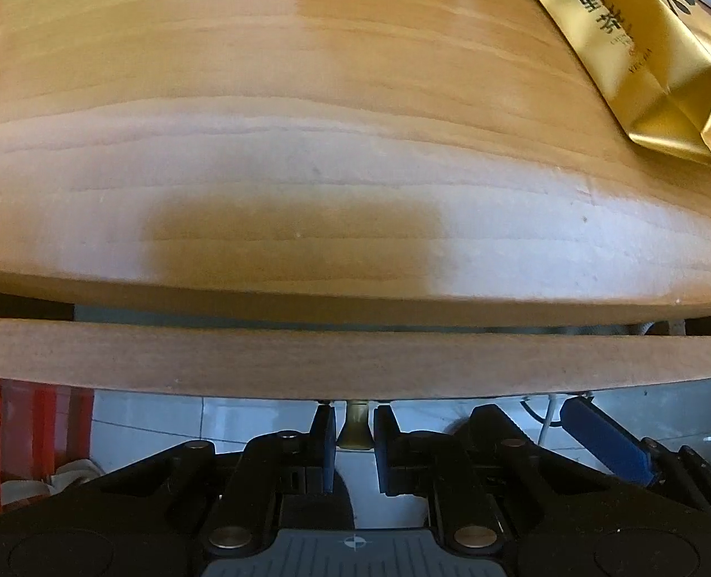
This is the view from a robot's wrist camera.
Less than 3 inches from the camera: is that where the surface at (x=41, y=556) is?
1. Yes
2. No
1. Yes
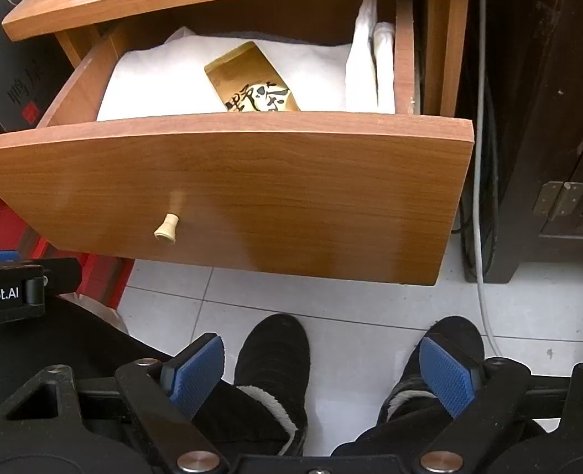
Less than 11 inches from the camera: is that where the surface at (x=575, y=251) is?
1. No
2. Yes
1. No
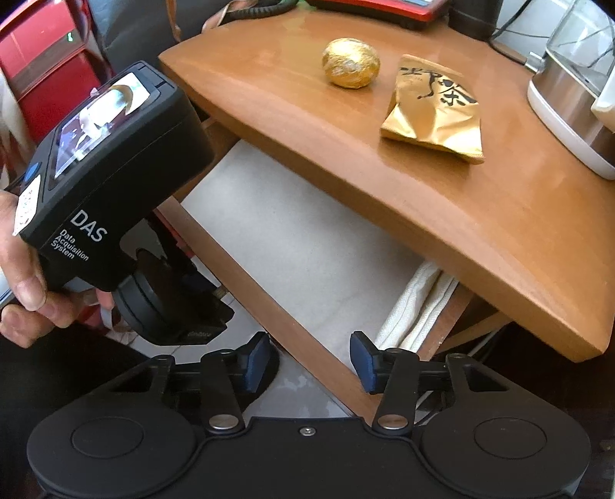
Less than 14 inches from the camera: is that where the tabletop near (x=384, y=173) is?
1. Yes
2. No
1. Yes
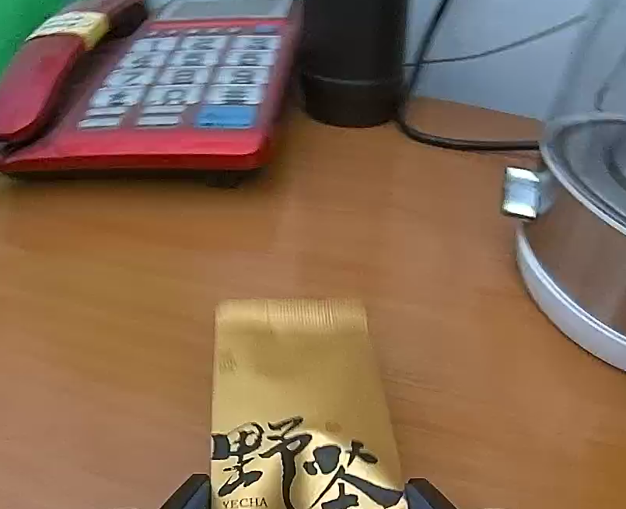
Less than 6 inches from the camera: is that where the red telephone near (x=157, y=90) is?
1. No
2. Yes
1. No
